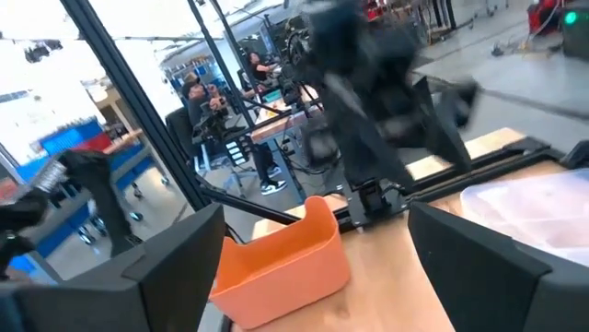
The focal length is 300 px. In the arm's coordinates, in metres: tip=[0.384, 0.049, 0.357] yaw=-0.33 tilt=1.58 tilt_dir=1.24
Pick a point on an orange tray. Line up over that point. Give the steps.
Orange tray: pixel (281, 271)
Where the gripper would land: below the image
Gap right in the image ≈ -0.142 m
Gap up in the image ≈ 0.300 m
Image right, in the arm's axes = (cos(yaw), sin(yaw)) = (cos(-0.33), sin(-0.33)) = (0.946, -0.324)
Image up, in the arm's axes = (-sin(yaw), cos(yaw)) = (0.324, 0.946)
Move = gap right × image right + gap up × image up = -0.142 × (0.946, -0.324) + 0.300 × (0.324, 0.946) = (-0.037, 0.330) m
Target = tip + move = (0.384, 0.049) + (-0.037, 0.330) = (0.347, 0.379) m
Distance to move = √((-0.037)² + 0.330²) = 0.332 m
Lined up already (within 0.02 m)? 0.332 ≥ 0.02, so no
